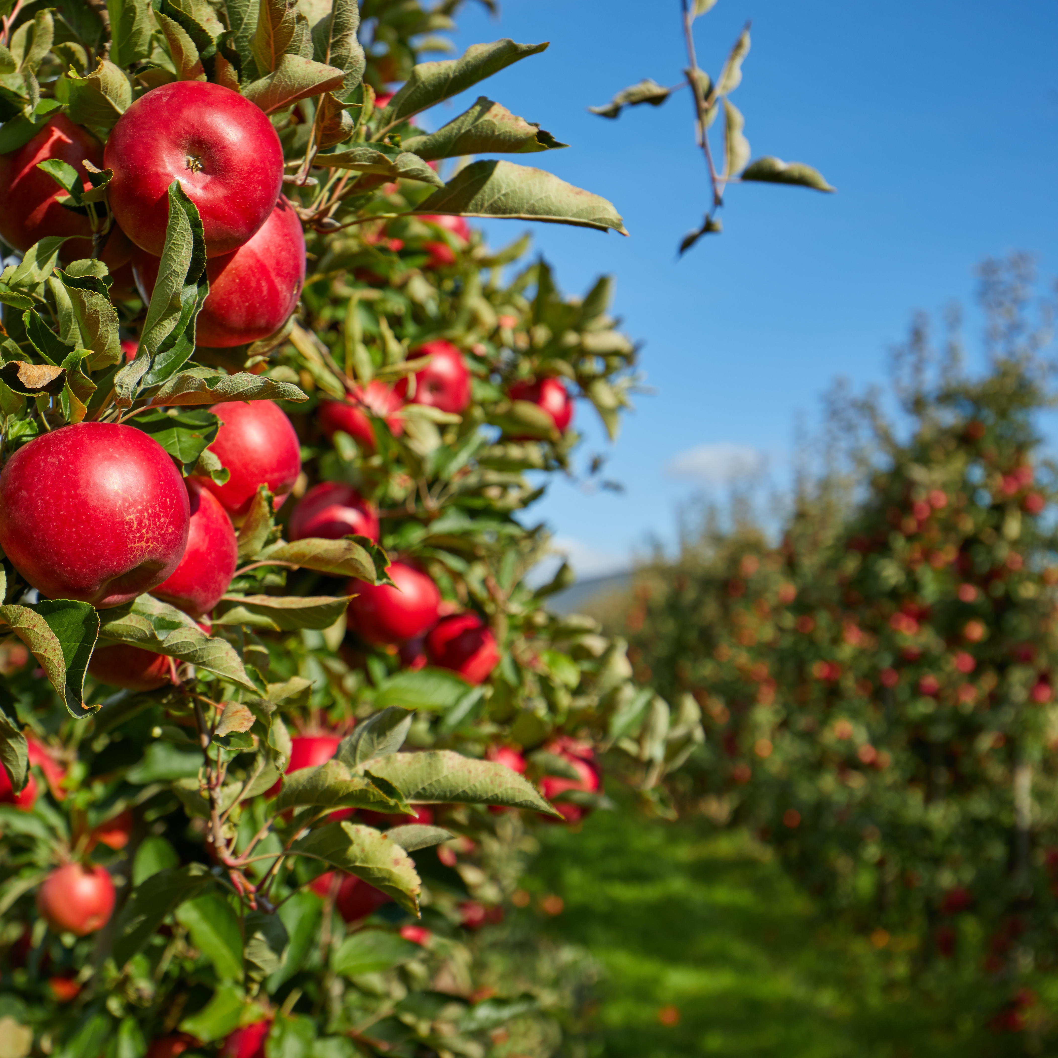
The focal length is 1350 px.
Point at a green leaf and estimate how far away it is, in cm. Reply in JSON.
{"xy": [520, 198], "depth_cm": 60.6}
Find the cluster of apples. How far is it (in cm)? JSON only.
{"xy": [140, 201], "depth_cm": 52.4}
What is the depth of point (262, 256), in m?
0.559
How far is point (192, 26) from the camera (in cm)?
56.3
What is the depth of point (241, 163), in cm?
52.3
